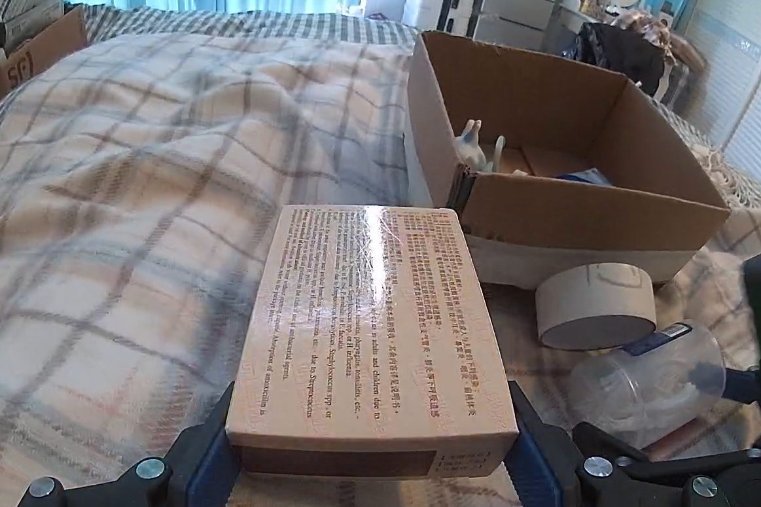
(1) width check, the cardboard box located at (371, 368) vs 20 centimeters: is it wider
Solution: no
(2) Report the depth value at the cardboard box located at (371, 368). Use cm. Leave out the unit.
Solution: 10.0
